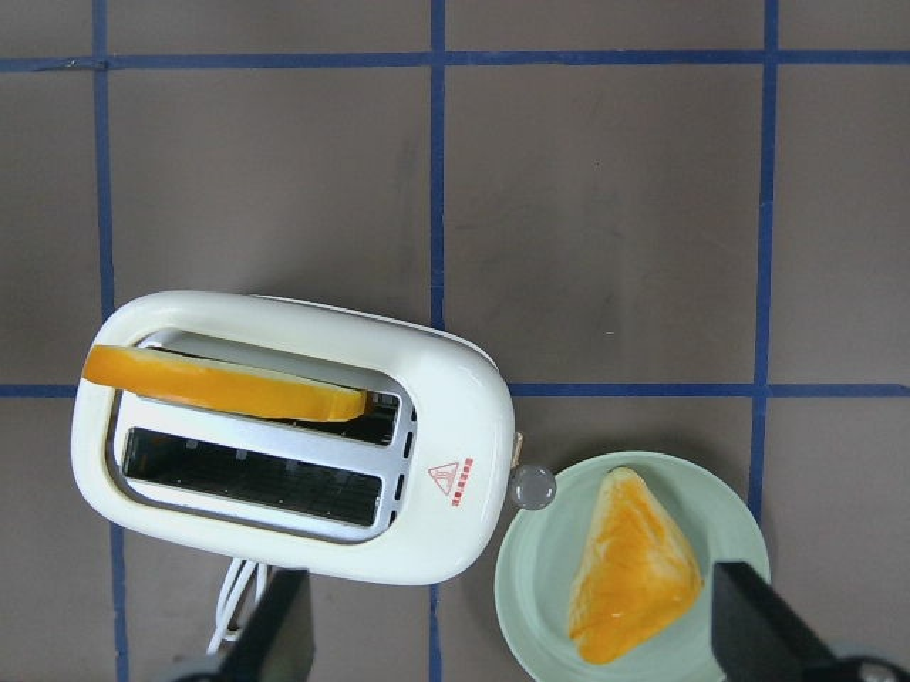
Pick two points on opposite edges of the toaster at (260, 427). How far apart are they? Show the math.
True size ≈ 22.0 cm
Edges: (77, 391), (508, 477)
Size in the image = √((508 − 77)² + (477 − 391)²) = 439 px
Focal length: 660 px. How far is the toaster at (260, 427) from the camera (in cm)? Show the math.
Depth = focal length × true size ÷ size in the image = 660 × 22.0 ÷ 439 = 33.1 cm
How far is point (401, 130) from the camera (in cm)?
47.7
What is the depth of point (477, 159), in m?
0.48
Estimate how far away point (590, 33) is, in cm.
46.9
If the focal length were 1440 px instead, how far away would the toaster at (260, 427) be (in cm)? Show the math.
Depth = focal length × true size ÷ size in the image = 1440 × 22.0 ÷ 439 = 72.2 cm
